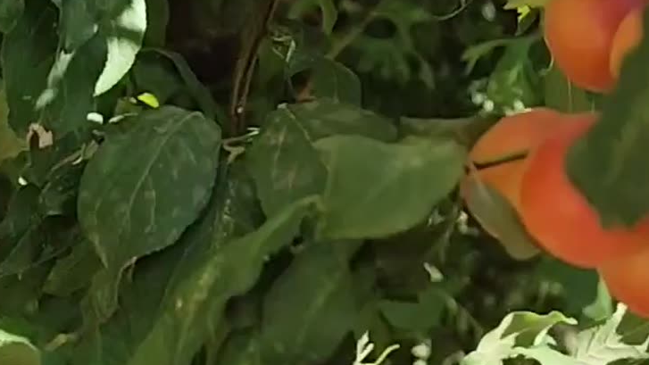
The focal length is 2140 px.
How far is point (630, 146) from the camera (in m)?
0.398
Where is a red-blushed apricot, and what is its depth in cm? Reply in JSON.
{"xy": [572, 208], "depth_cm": 45.6}
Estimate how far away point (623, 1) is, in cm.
48.3
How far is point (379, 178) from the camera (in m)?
0.511
